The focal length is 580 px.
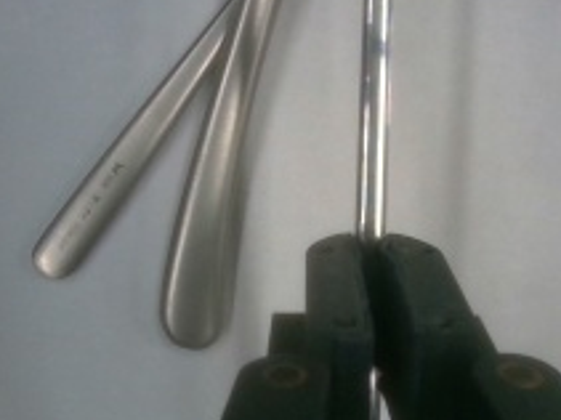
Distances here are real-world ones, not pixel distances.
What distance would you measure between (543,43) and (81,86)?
0.140m

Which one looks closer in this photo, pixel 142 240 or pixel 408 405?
pixel 408 405

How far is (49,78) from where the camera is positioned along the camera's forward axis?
170mm

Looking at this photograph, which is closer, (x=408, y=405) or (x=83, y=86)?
(x=408, y=405)

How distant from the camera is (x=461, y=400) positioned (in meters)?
0.074

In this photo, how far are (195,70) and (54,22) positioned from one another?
4.2 centimetres

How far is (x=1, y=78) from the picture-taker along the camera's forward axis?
170mm

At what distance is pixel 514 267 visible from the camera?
178 mm

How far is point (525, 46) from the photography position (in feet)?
0.583

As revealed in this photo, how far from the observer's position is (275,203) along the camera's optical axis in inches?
6.84

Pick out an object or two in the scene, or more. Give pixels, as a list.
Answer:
- thin metal rod (370,110)

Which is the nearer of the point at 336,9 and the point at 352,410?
the point at 352,410

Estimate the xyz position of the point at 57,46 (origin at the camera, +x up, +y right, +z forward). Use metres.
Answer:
(0.046, -0.063, 0.171)

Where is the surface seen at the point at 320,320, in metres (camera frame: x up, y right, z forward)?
(-0.016, 0.006, 0.081)

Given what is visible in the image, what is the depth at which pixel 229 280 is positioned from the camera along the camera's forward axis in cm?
17.2

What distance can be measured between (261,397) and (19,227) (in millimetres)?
127

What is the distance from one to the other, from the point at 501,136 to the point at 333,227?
6.0 centimetres

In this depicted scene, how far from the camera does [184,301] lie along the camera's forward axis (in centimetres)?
16.8
